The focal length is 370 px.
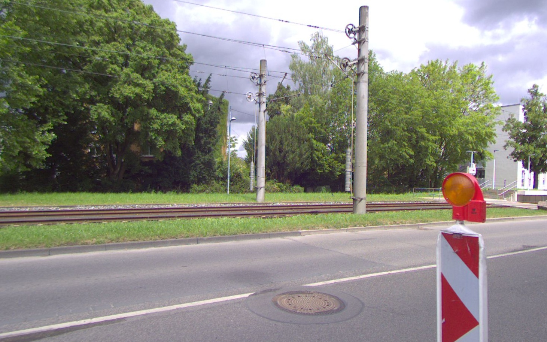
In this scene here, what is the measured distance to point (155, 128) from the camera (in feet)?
85.0

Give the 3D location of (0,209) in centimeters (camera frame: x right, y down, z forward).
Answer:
(-1083, 149, 1437)

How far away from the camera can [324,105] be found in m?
43.0

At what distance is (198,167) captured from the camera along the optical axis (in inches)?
1282

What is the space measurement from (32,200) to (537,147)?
5332 centimetres

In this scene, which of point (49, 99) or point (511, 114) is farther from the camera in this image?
point (511, 114)

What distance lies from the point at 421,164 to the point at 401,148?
5.38m

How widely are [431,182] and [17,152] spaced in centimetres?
4907

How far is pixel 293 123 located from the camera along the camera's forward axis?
1547 inches

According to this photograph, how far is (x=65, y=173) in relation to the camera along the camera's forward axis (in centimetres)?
2929

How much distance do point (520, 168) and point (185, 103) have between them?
58.4 metres

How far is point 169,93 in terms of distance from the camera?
27576 mm

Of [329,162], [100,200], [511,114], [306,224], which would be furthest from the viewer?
[511,114]

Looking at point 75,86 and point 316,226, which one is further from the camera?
point 75,86

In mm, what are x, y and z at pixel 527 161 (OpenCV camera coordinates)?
(33765, -1162, 49856)

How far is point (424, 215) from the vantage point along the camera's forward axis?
13.7 metres

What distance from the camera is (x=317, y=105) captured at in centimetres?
4077

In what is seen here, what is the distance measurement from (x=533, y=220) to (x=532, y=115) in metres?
39.3

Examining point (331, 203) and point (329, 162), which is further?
point (329, 162)

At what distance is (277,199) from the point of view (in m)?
22.4

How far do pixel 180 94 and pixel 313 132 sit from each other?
63.2ft

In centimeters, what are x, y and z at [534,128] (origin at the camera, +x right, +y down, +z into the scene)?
(3316, -519, 4768)

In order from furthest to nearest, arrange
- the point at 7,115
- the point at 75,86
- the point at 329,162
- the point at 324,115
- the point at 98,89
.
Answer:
the point at 324,115 > the point at 329,162 > the point at 98,89 > the point at 75,86 > the point at 7,115
